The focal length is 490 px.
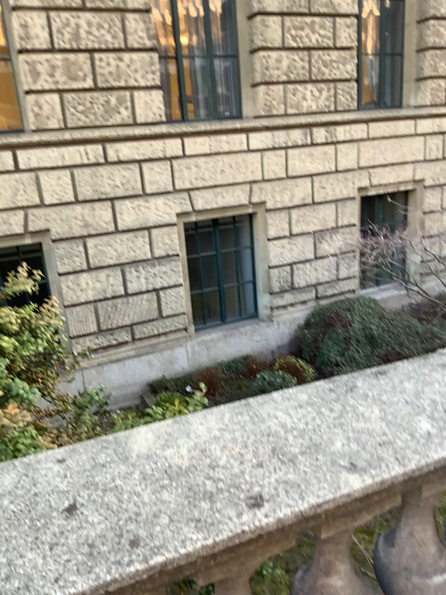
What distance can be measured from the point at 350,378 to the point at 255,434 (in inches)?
12.4

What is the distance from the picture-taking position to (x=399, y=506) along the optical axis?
1.19 metres

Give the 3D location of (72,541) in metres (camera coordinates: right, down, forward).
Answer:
(-0.21, 0.36, 0.69)

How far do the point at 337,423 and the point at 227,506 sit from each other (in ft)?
0.99

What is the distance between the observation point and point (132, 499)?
30.3 inches

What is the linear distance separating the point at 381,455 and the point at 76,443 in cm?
59

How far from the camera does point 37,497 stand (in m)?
0.77

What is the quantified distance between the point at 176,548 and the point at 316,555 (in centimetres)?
55

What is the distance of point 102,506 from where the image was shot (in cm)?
76

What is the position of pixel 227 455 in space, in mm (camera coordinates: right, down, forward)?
(10, 291, 868)

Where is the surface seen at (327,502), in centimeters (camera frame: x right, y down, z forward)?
(17, 34, 78)

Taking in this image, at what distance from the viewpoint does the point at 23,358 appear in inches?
80.9

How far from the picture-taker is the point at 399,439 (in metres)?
0.91

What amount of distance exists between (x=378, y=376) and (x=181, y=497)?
569 mm

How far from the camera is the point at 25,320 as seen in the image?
1990mm

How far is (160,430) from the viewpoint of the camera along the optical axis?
0.96 metres

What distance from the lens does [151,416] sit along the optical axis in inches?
56.2
